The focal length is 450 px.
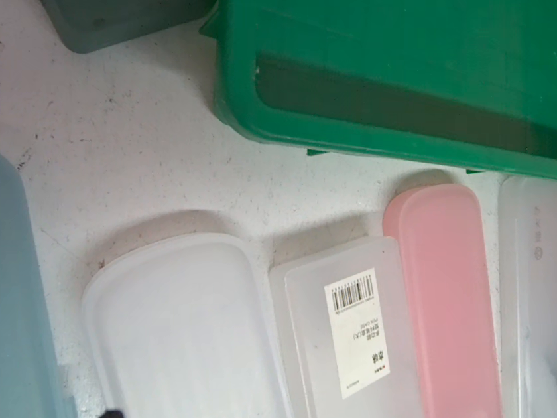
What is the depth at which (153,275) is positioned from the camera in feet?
0.65

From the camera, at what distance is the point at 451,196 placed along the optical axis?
0.903 ft

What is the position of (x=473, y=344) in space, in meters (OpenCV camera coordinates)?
(0.129, 0.083, 0.282)

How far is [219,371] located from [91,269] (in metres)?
0.07

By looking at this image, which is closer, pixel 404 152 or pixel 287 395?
pixel 404 152

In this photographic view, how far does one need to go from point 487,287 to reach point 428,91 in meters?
0.13

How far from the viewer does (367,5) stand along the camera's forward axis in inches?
10.12

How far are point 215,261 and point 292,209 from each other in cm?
5.2

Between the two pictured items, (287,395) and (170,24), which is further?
(287,395)

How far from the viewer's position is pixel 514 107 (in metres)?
0.32

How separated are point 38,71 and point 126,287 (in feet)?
0.29

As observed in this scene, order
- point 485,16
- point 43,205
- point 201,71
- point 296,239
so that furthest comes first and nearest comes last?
point 485,16
point 296,239
point 201,71
point 43,205

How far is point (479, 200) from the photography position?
1.008 feet

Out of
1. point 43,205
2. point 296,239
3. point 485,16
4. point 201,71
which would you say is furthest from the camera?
point 485,16

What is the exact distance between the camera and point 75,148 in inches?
7.72

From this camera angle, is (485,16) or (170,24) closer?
(170,24)

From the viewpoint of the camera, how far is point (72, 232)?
0.645 feet

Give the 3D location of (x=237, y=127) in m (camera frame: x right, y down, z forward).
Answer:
(-0.014, -0.028, 0.167)

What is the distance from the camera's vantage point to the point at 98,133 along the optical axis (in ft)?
0.66

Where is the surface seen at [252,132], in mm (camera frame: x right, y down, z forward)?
(-9, -27, 165)

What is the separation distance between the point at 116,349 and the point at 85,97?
0.10 metres

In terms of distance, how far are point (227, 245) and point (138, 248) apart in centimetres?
3.7

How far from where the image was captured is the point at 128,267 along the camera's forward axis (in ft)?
0.64
